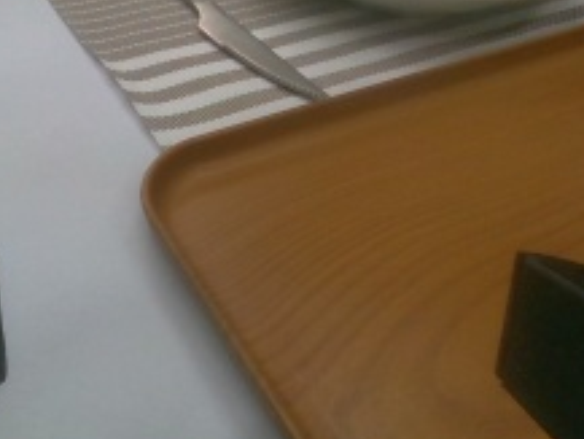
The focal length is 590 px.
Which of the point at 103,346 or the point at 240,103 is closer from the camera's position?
the point at 103,346

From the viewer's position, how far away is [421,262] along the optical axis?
209 mm

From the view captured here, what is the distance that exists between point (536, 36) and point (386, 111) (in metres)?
0.132

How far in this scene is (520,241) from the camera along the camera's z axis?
222 millimetres

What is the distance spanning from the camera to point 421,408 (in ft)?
0.553

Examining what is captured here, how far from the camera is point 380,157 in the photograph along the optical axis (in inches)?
9.76

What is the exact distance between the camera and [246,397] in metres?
0.167

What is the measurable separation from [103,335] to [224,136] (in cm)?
9.5

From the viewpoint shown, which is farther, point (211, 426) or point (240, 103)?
point (240, 103)

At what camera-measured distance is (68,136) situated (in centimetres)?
24.3

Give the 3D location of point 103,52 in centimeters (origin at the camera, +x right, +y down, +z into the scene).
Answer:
(-9.8, -8.7, 29.6)

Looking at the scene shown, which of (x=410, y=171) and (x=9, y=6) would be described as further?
(x=9, y=6)

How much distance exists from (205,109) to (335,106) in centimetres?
5.8

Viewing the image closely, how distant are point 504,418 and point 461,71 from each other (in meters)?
0.176

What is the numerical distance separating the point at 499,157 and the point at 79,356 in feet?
0.605

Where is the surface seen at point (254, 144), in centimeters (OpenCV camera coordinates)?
(-1.6, -3.1, 24.0)

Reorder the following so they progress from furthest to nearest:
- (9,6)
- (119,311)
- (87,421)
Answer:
(9,6) > (119,311) > (87,421)

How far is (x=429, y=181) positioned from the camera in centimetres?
24.0

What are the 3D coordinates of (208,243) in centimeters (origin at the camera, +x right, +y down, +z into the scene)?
(-2.9, 0.8, 20.1)

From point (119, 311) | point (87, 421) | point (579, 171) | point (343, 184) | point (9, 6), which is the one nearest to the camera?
point (87, 421)

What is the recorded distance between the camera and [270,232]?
209 millimetres

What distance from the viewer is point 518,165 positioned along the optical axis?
0.835ft

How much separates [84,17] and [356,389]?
0.262 metres
